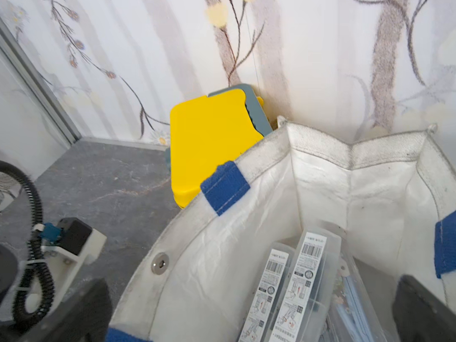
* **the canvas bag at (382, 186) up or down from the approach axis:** Down
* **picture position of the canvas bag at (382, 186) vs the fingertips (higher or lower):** Higher
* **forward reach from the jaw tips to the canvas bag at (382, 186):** 16 cm
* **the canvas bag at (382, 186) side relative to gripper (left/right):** Right
